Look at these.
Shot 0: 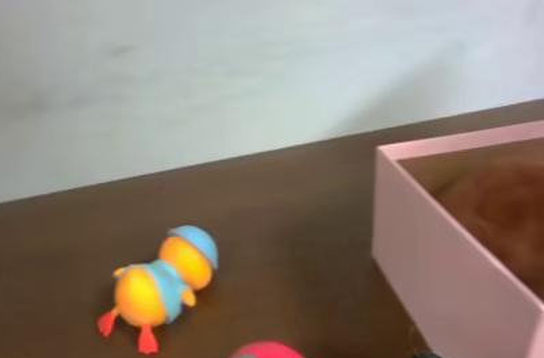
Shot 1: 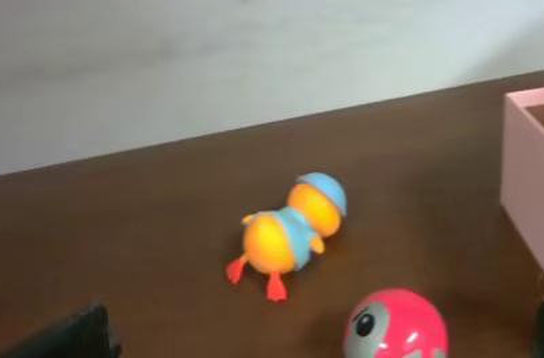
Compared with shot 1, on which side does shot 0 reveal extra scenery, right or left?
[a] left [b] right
[b]
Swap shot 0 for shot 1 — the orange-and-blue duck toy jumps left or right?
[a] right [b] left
[a]
